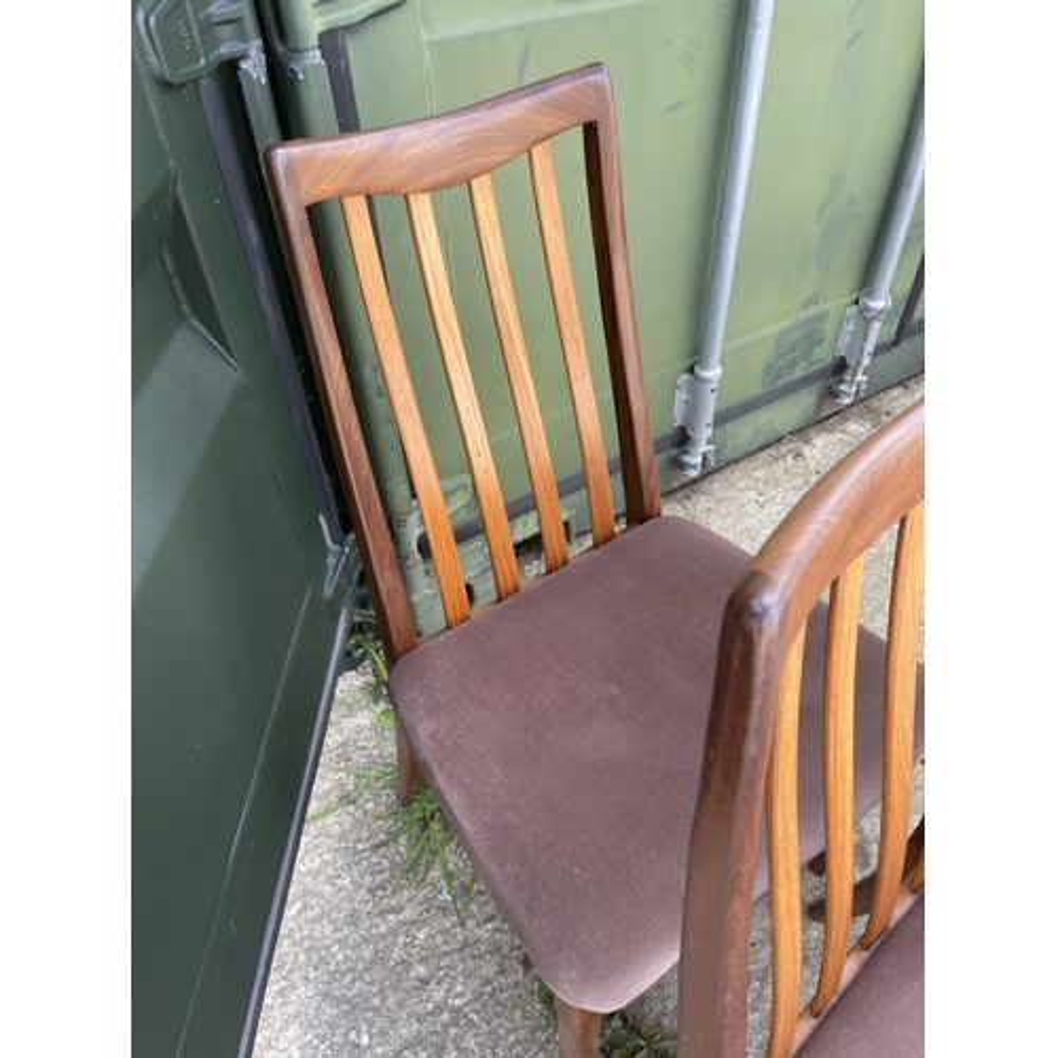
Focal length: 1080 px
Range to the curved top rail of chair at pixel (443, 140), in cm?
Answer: Close to 103.0cm.
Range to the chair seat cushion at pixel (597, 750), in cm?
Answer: Close to 104.4cm.
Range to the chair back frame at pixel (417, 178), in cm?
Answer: Close to 102.9cm.
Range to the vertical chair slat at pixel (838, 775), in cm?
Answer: Close to 74.8cm.
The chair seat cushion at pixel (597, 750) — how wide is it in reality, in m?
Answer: 0.460m or so.
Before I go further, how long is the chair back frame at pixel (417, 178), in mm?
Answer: Estimated 499mm.
